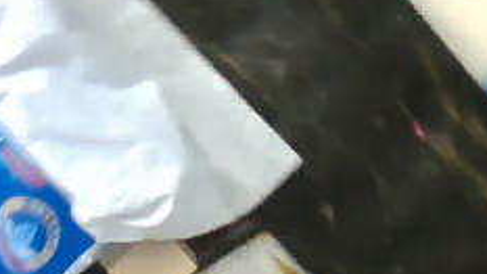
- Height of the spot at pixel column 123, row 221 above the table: 0.050m
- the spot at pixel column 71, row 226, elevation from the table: 0.044m
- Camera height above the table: 0.427m
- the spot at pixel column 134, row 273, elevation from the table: 0.029m
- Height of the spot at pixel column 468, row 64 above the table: 0.016m
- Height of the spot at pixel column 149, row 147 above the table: 0.046m
